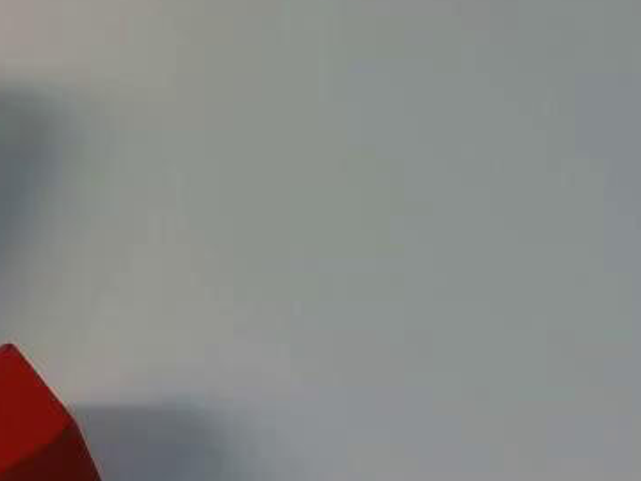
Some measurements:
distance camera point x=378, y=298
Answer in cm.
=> 49.2cm.
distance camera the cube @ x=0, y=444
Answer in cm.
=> 39.2cm.
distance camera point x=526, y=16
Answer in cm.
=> 61.4cm.
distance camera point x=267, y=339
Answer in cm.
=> 48.1cm.
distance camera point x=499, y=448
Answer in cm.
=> 43.9cm.
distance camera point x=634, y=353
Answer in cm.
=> 46.4cm.
